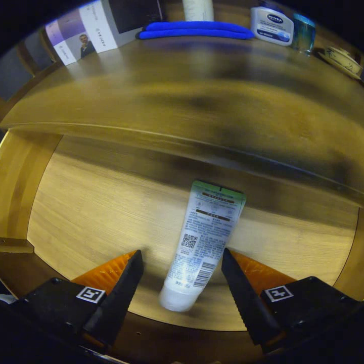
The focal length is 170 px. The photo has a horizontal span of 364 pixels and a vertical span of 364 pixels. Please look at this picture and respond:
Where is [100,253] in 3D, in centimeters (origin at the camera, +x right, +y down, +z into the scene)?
(-9.6, 9.3, 15.9)

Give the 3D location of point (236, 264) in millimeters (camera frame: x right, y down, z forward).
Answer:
(43, 74, 111)

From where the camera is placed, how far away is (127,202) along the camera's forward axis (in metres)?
0.177

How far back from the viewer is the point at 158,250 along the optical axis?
15.5 cm

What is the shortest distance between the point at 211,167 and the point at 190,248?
0.322 feet

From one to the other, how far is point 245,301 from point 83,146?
278mm

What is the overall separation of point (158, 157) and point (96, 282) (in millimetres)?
158

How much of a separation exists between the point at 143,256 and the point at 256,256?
11.9 centimetres

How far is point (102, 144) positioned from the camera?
0.688 ft

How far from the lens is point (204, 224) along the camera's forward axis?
14.7 centimetres

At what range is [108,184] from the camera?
187 millimetres

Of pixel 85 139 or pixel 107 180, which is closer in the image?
pixel 107 180

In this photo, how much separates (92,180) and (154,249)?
4.88 inches

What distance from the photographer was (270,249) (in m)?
0.141

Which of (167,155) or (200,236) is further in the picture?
(167,155)

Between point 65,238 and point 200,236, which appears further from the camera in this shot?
point 65,238

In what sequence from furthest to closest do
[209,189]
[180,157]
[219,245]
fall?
[180,157] > [209,189] > [219,245]

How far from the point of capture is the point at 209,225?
0.480ft

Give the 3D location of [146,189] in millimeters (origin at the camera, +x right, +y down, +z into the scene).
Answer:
(-39, 9, 179)

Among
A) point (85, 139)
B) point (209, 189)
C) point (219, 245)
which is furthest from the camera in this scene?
point (85, 139)

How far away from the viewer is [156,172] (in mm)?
185

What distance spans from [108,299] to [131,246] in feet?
0.329

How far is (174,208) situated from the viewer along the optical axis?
16.8 centimetres
